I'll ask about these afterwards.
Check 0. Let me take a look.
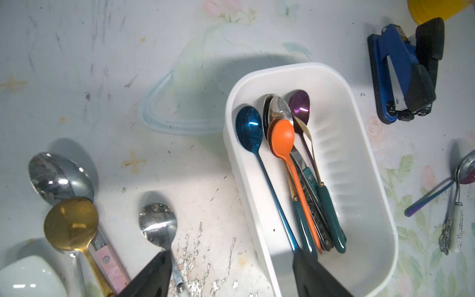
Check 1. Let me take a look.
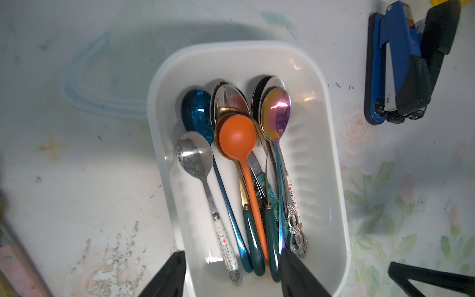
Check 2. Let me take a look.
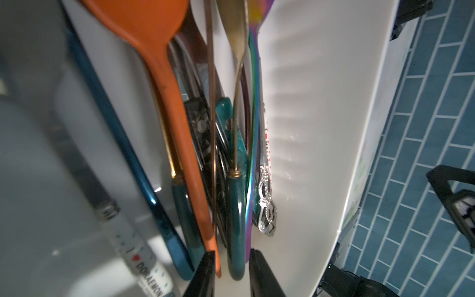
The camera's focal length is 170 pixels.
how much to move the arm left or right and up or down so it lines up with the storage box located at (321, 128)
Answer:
Right: 5.9 centimeters, up: 5.4 centimeters.
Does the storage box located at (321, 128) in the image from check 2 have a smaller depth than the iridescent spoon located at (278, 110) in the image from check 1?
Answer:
Yes.
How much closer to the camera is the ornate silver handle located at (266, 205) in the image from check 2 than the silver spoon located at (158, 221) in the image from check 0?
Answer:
3.4 centimeters.
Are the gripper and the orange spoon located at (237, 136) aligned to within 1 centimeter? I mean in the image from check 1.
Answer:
No.
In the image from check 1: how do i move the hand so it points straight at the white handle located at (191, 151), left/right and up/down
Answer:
Left: 4.2 centimeters, up: 1.7 centimeters.
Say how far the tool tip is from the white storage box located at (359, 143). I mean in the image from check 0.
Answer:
19.7 centimeters.
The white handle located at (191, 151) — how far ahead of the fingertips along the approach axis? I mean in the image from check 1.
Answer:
8.8 centimeters.
